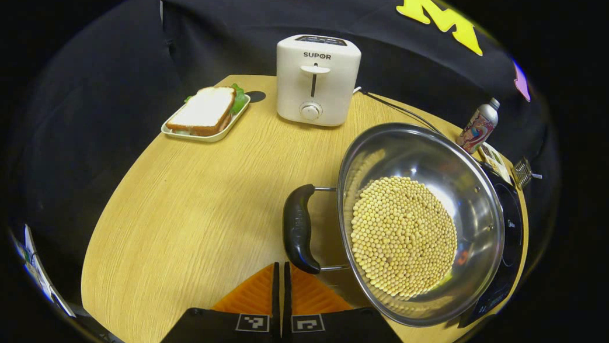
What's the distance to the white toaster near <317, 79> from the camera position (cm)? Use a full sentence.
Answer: The range from the camera to the white toaster near <317, 79> is 22.5 cm.
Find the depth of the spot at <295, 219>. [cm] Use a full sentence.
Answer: The distance from the camera to the spot at <295, 219> is 12.9 cm.
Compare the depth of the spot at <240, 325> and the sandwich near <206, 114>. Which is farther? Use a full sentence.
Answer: Of the pair the spot at <240, 325> and the sandwich near <206, 114>, the one farther out is the sandwich near <206, 114>.
